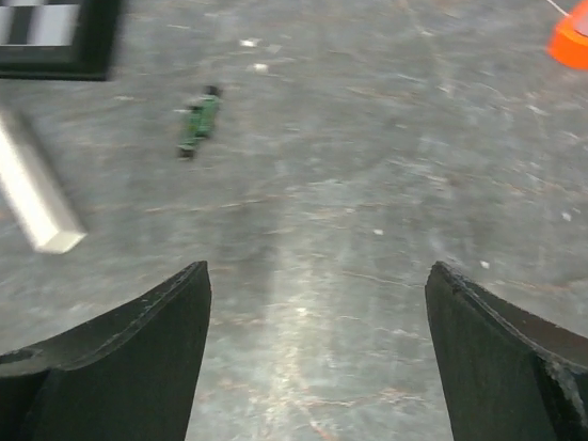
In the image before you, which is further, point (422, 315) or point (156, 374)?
point (422, 315)

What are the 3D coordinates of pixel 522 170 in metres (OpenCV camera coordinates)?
(0.148, -0.032, 0.288)

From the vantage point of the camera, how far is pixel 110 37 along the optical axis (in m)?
0.41

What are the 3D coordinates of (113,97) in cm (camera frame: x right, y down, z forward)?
(-15.5, -10.6, 40.8)

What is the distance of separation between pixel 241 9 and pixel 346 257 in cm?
22.0

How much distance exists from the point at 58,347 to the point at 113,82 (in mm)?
375

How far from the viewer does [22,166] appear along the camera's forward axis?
39.6 centimetres

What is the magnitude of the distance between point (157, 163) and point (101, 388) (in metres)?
0.33

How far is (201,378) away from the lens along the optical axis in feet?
1.13

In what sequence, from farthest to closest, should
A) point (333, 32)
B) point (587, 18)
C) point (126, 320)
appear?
point (333, 32) > point (587, 18) > point (126, 320)

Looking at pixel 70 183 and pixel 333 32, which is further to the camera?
pixel 70 183

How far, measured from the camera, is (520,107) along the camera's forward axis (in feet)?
0.96

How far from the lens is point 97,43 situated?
1.303 feet

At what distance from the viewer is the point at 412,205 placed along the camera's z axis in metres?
0.31

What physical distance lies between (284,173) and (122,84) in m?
0.17

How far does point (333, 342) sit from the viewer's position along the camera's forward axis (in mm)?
315

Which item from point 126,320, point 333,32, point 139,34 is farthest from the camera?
point 139,34

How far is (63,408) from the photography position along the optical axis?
66mm

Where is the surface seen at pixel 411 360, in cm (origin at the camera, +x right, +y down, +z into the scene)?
(7.7, 9.1, 29.6)

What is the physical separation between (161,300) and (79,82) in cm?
38.1

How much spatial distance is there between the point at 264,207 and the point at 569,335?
27.4cm

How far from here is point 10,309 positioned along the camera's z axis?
1.364 ft
